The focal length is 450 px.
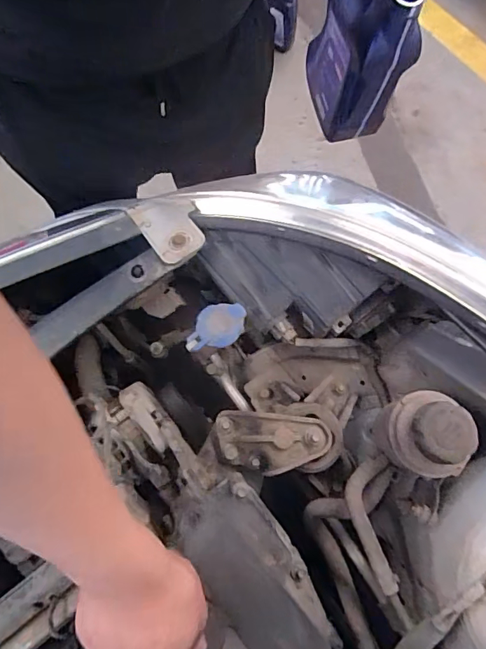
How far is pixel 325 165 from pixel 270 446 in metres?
1.149

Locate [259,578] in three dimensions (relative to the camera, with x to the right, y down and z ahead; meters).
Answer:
(0.016, 0.254, 0.469)

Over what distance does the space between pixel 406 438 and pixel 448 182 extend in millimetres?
1235

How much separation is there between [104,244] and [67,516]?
14.36 inches

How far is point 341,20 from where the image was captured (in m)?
0.661

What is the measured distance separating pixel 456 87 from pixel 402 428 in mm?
1536

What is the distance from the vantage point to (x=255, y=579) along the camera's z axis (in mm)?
468

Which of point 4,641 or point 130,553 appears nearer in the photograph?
point 130,553

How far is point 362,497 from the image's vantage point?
52.9 centimetres

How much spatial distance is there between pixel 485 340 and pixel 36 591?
1.741ft

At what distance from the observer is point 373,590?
60.7 cm

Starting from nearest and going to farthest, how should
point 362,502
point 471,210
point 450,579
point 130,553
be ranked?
1. point 130,553
2. point 450,579
3. point 362,502
4. point 471,210

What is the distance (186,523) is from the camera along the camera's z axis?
52.6 centimetres

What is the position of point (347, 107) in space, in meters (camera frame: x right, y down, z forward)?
(0.173, -0.365, 0.747)

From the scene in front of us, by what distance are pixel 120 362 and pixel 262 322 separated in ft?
0.912

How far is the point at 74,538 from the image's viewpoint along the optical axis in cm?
30.3

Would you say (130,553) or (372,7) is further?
(372,7)

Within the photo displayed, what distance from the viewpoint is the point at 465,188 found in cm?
143.2

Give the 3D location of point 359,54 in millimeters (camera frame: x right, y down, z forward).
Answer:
(170, -397, 651)

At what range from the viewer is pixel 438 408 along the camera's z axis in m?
0.444

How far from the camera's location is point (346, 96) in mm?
732

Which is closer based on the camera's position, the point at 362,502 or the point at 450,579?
the point at 450,579

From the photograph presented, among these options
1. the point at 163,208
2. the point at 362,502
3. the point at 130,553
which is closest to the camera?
the point at 130,553
